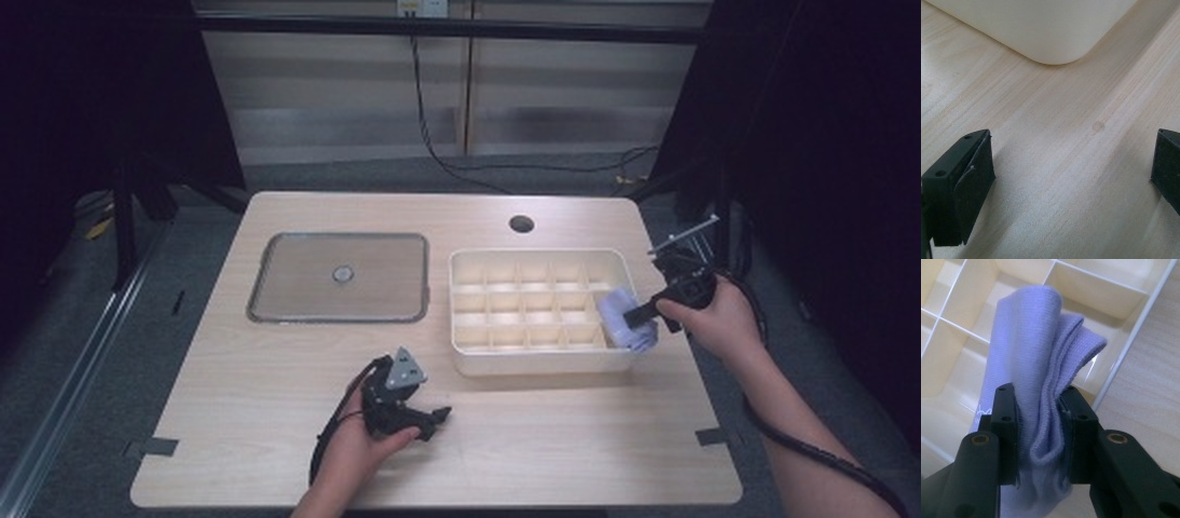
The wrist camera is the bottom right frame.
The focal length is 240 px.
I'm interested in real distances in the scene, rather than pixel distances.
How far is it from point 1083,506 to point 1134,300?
15.1cm

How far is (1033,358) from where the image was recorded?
92mm

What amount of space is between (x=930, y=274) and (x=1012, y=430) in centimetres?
19.6

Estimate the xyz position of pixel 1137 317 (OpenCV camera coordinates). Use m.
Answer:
(0.042, -0.035, 0.123)

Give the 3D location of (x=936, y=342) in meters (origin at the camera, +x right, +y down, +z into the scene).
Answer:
(-0.083, -0.034, 0.162)

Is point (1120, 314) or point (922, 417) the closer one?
point (922, 417)

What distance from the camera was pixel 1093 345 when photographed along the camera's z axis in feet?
0.321

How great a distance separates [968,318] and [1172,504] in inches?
7.25

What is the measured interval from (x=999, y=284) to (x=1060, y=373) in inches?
5.55

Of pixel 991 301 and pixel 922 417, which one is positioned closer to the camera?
pixel 922 417

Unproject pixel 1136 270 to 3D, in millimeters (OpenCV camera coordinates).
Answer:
(65, -92, 193)

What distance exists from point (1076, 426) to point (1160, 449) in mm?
135

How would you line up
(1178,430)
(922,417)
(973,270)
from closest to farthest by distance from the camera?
(922,417) < (973,270) < (1178,430)

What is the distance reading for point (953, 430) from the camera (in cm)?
15.5

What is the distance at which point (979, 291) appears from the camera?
18.4 centimetres

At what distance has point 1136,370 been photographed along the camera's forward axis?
190 mm

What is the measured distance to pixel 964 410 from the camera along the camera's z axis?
0.195 m

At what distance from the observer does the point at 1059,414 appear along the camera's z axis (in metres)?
0.092

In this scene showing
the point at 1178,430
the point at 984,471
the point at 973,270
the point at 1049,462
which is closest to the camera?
the point at 984,471

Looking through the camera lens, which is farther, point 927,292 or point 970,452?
point 927,292

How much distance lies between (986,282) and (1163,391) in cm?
16.2

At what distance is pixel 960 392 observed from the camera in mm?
198

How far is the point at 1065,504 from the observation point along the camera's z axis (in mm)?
187
